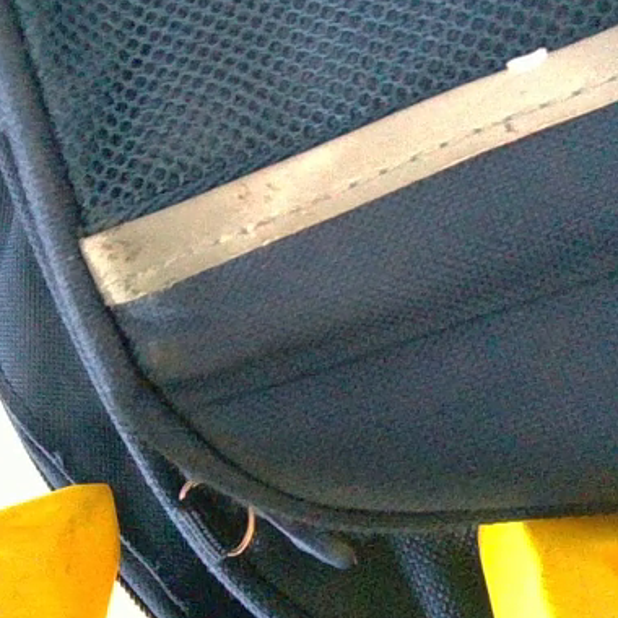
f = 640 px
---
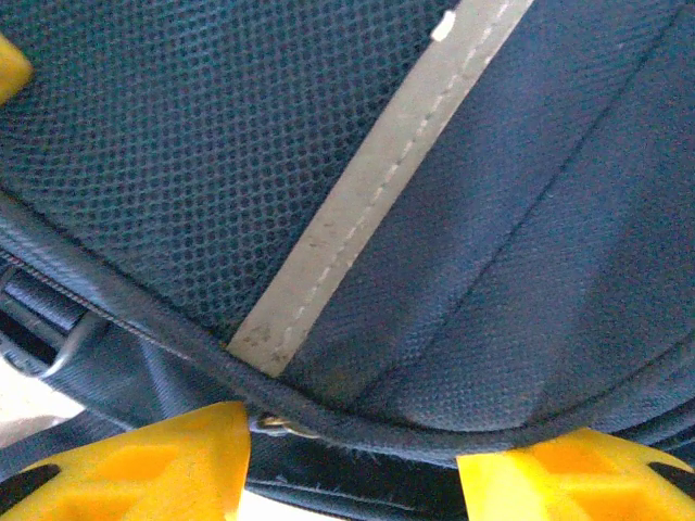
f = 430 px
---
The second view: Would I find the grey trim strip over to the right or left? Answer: right
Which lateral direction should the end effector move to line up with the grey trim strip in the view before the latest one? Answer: left
